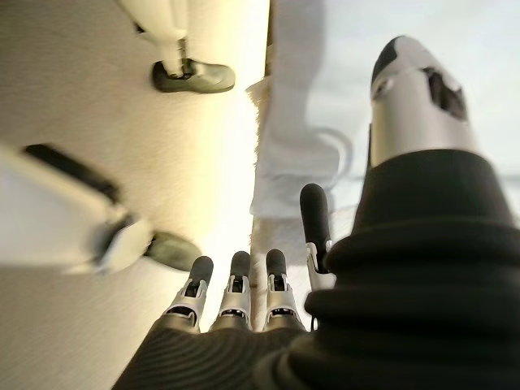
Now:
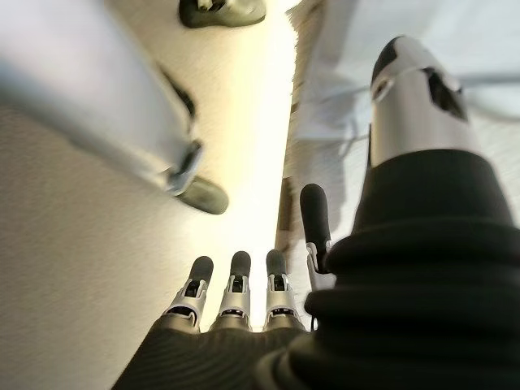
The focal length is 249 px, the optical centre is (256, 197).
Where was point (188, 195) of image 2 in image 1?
[159, 255]
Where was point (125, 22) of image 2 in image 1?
[100, 87]
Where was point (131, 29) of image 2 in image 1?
[106, 93]
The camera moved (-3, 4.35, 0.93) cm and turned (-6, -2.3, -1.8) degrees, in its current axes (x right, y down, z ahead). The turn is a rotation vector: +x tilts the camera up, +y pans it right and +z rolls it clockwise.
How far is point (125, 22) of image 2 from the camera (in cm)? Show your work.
Same point in image 1: (100, 87)
Lens distortion: small
Corrected for the turn = (100, 87) rotated by (6, 2.3, 1.8) degrees = (110, 52)
Shift in y = 52 - 22 = 30 px
Pixels from centre = 52 - 197 = -145 px
Depth = (focal length · move down - pixels from centre · move ahead) / shift = (249 · 4.35 - (-145) · 0.93) / 30 = (1083.15 - (-134.85)) / 30 = 1218 / 30 = 40.6 cm
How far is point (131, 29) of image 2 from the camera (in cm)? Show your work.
Same point in image 1: (106, 93)
Lens distortion: small
Corrected for the turn = (106, 93) rotated by (6, 2.3, 1.8) degrees = (116, 59)
Shift in y = 59 - 29 = 30 px
Pixels from centre = 59 - 197 = -138 px
Depth = (focal length · move down - pixels from centre · move ahead) / shift = (249 · 4.35 - (-138) · 0.93) / 30 = (1083.15 - (-128.34)) / 30 = 1211.49 / 30 = 40.4 cm
